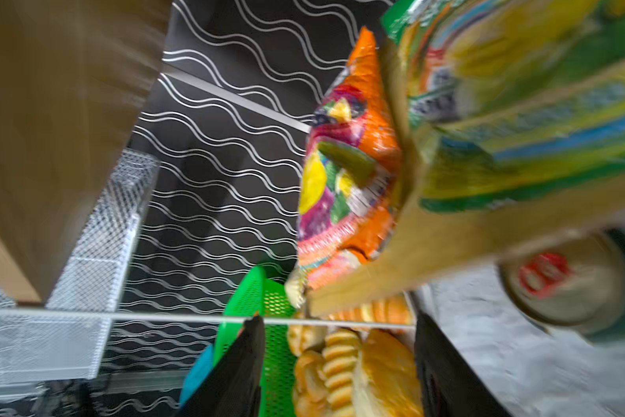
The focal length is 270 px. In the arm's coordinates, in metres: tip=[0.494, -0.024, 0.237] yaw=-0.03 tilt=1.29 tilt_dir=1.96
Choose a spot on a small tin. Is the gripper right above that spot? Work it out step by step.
Small tin: at (569, 282)
Where the gripper would land: (575, 351)
Offset right in the picture ~ 0.045 m (as if seen from straight overhead; perspective puts the point's pixel left of the landing spot)
Offset up in the picture ~ 0.021 m
Picture right, in the arm's axes = (cos(yaw), sin(yaw)) = (cos(-0.03), sin(-0.03)) = (1.000, -0.030)
Picture up, in the arm's axes = (-sin(yaw), cos(yaw)) = (0.030, 1.000)
Move = offset right * picture right + offset up * picture up = 0.045 * (1.000, -0.030) + 0.021 * (0.030, 1.000) = (0.046, 0.020) m
Target = tip + move = (0.494, -0.024) + (0.046, 0.020) = (0.540, -0.004) m
Distance to move = sqrt(0.046**2 + 0.020**2) = 0.050 m
Lined up (within 0.02 m)? 0.050 >= 0.02, so no
